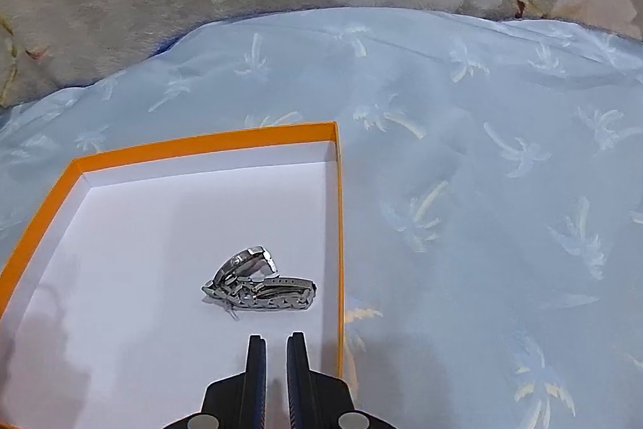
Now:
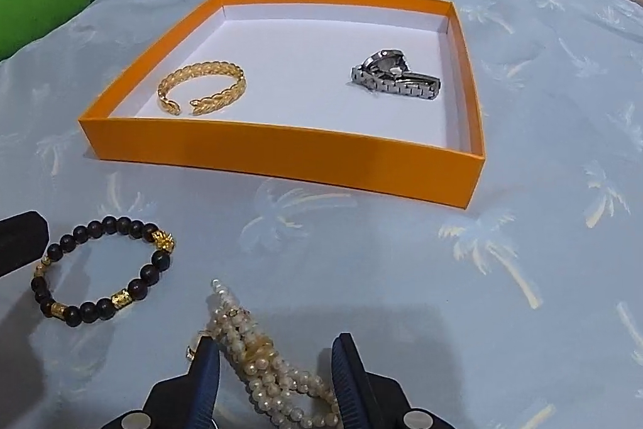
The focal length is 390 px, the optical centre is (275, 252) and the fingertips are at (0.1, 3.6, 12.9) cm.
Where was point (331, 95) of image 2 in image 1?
[185, 323]
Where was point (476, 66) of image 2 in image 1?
[371, 220]
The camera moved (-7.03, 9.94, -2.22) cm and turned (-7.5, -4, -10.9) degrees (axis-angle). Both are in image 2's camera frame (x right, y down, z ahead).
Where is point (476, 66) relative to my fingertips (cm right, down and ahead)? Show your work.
Match in image 1: (371, 220)
Lens distortion: too large to triangulate
Estimated depth ≈ 23.5 cm
Right of the camera ≈ 14.7 cm
Down from the camera ≈ -13.6 cm
From the fingertips = (right, down, depth) − fingertips = (14.7, -13.6, 23.5) − (0.1, 3.6, 12.9) = (14.6, -17.2, 10.6) cm
Would the fingertips close on that exact spot? no
